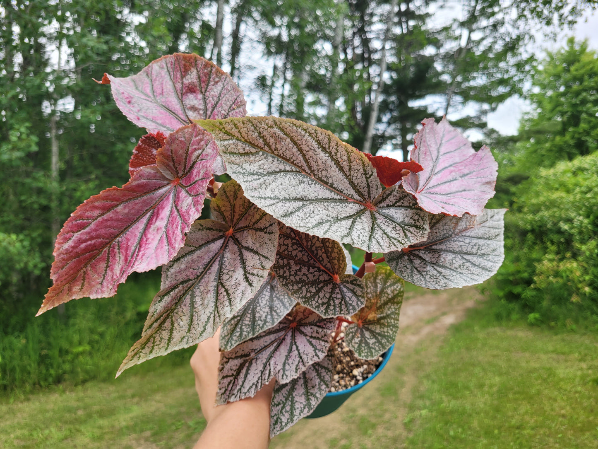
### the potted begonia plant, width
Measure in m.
0.267 m wide.

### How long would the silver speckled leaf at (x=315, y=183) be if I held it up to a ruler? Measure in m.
Estimated 0.139 m.

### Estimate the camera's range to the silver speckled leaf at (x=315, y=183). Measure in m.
The silver speckled leaf at (x=315, y=183) sits about 0.224 m away.

